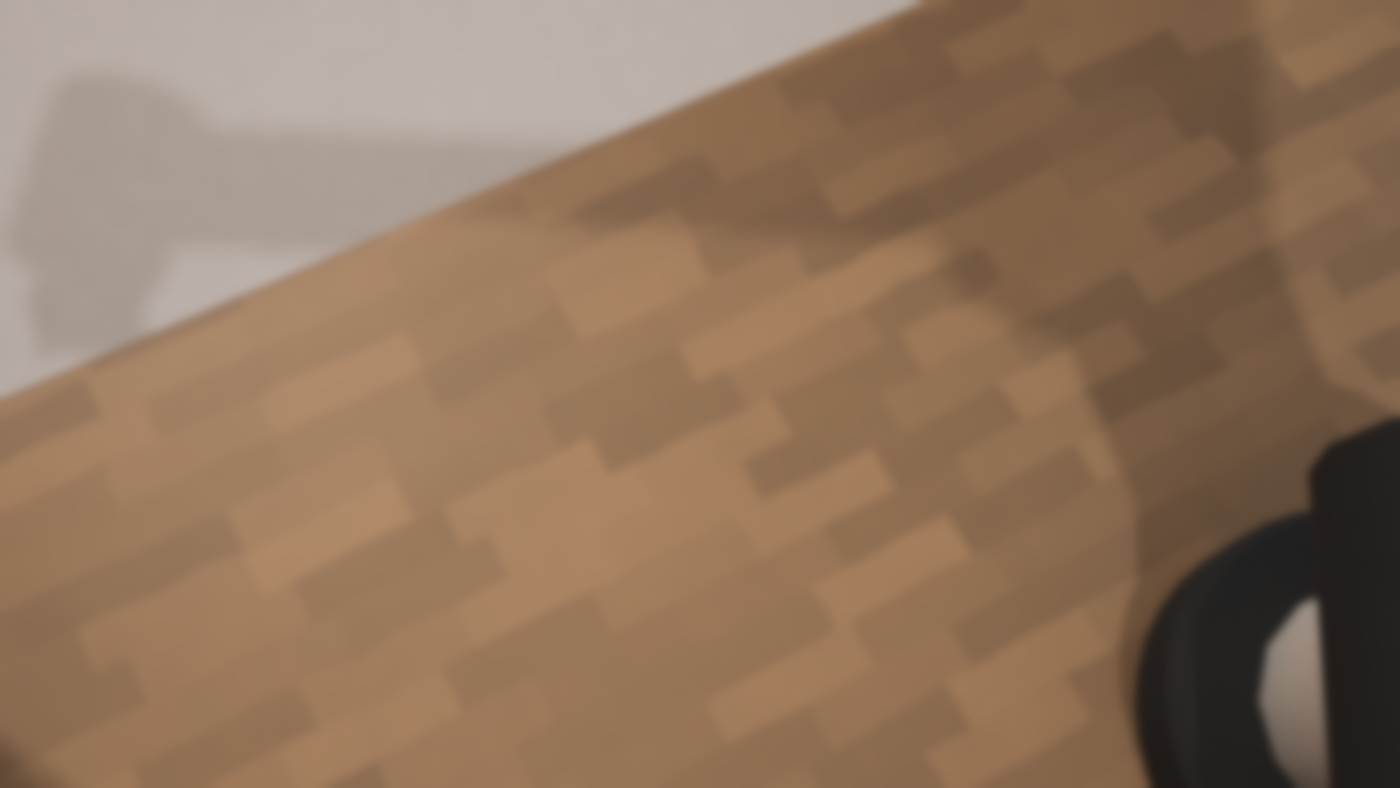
* **shallower of the spot at (1000, 423) and the spot at (1369, 780):** the spot at (1369, 780)
* **the spot at (1306, 458) distance from viewpoint:** 47.4 cm
* **camera-to-spot at (761, 286) distance:** 48.6 cm
* **depth of the spot at (1193, 786):** 40.0 cm
